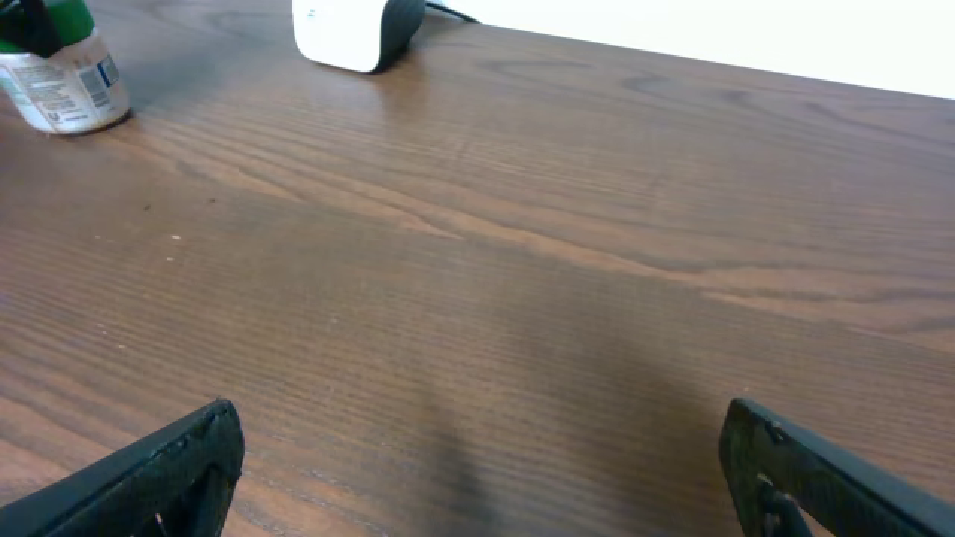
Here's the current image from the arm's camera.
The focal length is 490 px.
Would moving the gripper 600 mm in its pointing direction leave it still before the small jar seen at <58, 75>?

no

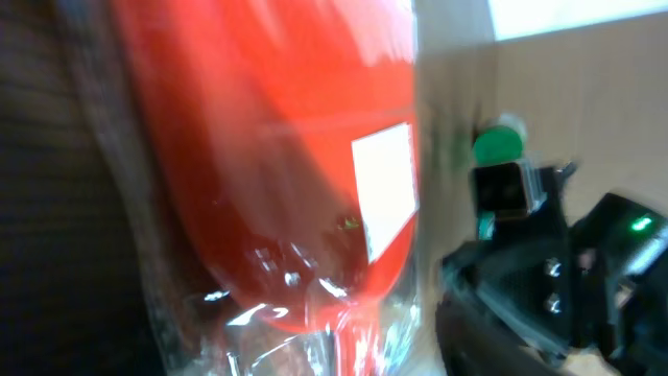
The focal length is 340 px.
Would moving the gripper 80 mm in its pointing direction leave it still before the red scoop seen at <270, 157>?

no

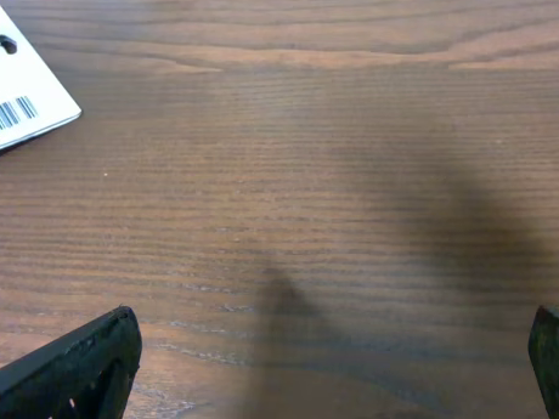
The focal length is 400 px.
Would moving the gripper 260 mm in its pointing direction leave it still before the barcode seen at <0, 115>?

no

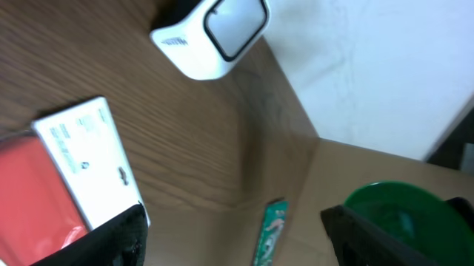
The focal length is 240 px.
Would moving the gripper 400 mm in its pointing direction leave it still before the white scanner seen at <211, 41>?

no

